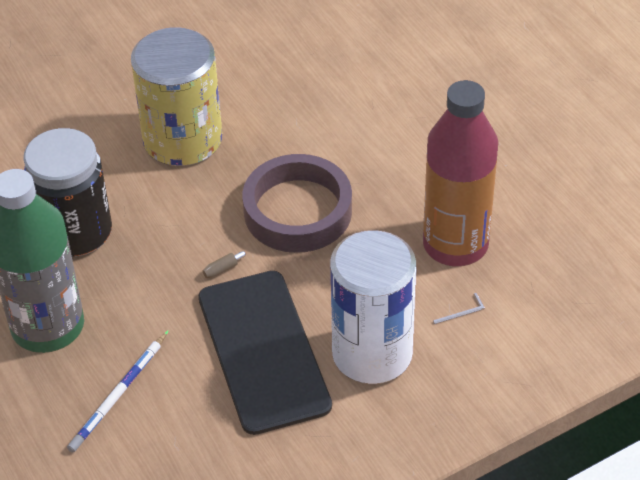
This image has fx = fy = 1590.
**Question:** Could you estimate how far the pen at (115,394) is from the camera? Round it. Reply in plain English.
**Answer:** Roughly 4 feet from the viewpoint.

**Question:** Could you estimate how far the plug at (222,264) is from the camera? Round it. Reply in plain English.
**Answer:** Roughly 4 feet from the viewpoint.

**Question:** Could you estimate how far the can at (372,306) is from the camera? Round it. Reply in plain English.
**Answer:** Roughly 4 feet from the viewpoint.

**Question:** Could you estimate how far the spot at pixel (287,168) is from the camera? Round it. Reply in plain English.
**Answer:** Roughly 5 feet from the viewpoint.

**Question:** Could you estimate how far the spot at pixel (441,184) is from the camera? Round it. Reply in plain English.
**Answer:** Roughly 4 feet from the viewpoint.

